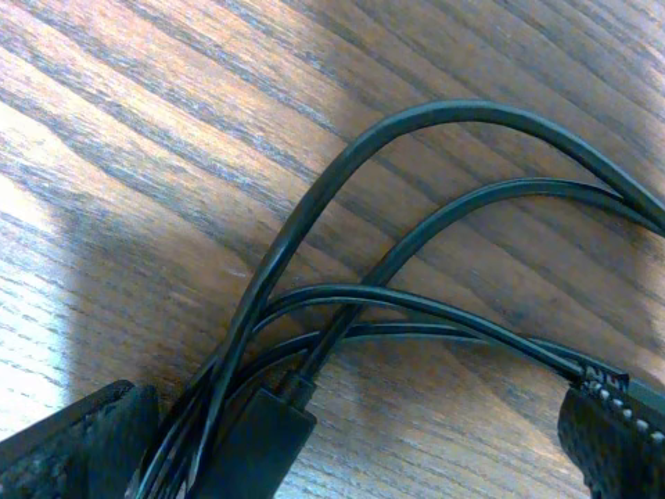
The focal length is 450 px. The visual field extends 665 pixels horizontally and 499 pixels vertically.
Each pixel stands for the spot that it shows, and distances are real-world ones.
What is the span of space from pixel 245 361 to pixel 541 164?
0.282ft

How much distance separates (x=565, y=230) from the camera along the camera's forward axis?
111 mm

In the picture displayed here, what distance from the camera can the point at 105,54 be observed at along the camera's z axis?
0.323 feet

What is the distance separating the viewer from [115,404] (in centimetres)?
8.5

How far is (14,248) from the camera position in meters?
0.10

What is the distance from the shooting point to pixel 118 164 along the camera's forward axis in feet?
0.33

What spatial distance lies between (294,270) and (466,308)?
0.140 feet

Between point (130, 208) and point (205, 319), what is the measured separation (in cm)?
2.9

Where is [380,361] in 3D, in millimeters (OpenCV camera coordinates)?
(11, 27, 107)

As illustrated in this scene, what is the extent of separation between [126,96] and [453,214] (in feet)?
0.25

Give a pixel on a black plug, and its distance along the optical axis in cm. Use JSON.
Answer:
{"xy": [266, 430], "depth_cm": 9.4}

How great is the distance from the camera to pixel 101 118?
0.10 meters

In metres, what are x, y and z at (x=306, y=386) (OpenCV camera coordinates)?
(-0.006, 0.030, 0.101)

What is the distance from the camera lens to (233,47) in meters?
0.10

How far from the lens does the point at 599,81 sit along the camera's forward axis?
11.0 centimetres
